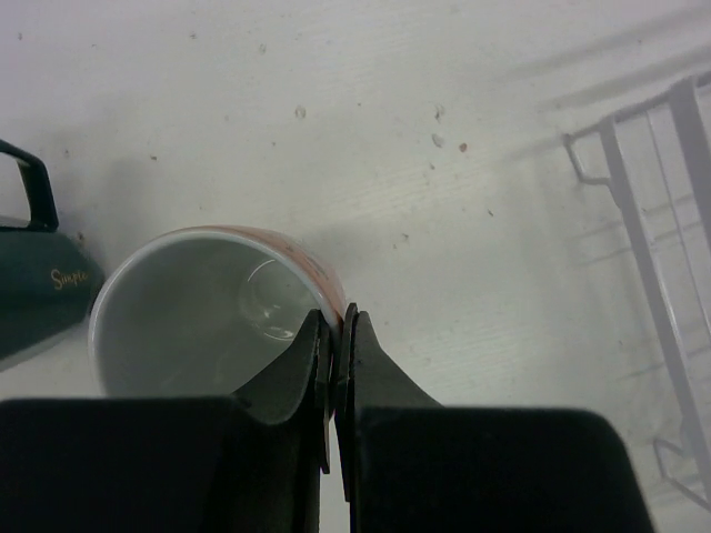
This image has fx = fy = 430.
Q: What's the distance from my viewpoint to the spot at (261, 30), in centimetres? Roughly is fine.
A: 27 centimetres
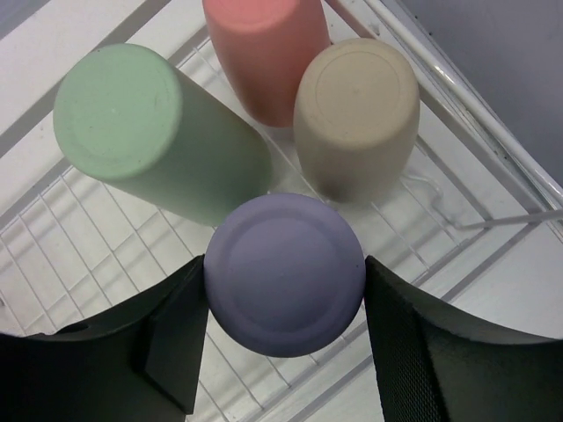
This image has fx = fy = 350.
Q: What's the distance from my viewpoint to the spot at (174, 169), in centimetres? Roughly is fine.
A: 16 centimetres
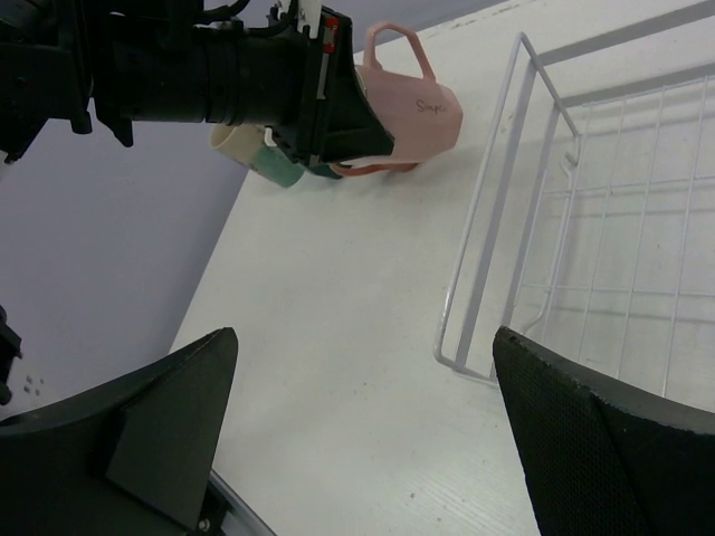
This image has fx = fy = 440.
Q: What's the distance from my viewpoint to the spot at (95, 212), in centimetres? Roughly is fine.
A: 73 centimetres
